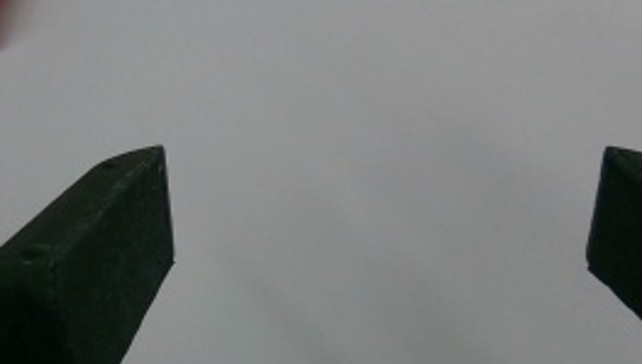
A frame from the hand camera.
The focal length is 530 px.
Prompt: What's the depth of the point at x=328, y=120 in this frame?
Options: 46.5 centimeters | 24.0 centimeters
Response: 24.0 centimeters

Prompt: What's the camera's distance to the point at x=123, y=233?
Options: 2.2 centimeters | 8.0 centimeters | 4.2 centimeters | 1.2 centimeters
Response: 8.0 centimeters

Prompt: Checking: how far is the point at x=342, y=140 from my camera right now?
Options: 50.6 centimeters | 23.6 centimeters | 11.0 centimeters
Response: 23.6 centimeters

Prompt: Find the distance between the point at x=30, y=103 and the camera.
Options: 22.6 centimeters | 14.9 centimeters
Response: 22.6 centimeters

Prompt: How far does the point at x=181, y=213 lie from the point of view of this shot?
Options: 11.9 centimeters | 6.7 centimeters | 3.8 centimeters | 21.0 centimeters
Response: 21.0 centimeters

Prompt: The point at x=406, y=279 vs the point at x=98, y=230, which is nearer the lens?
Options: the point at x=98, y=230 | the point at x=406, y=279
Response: the point at x=98, y=230

